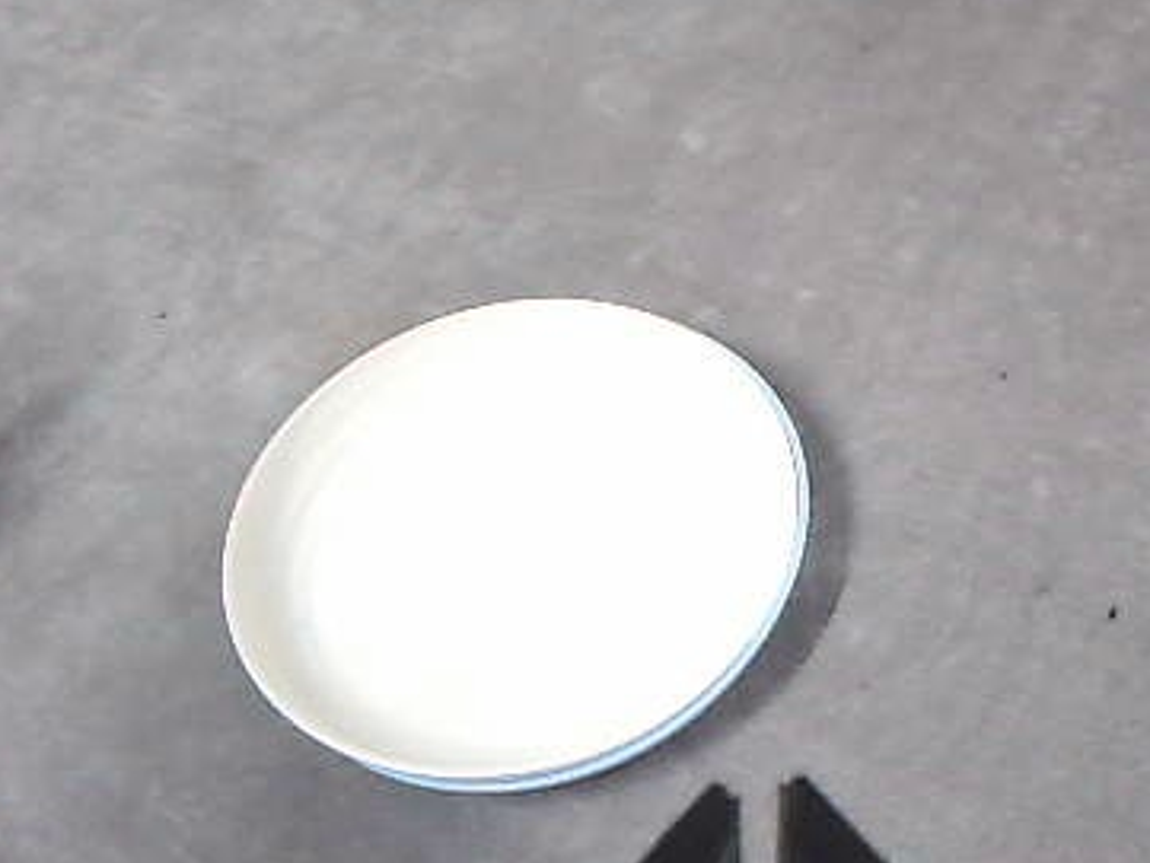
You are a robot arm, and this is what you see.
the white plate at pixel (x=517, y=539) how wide 21.3 centimeters
